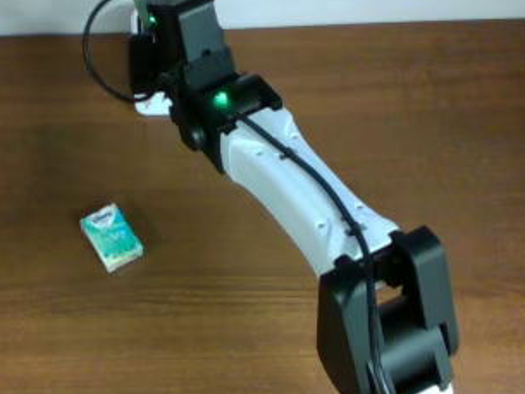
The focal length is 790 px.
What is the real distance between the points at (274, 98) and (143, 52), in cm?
20.3
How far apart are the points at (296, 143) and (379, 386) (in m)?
0.207
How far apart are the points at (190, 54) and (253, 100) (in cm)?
7.5
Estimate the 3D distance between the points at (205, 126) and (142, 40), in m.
0.173
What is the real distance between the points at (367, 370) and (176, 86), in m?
0.332
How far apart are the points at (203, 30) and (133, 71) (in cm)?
15.2
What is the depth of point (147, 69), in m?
0.837
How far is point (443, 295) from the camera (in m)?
0.577
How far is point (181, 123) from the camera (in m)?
0.706
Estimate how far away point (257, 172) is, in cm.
65.7
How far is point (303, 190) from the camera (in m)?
0.616
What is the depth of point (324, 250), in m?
0.585
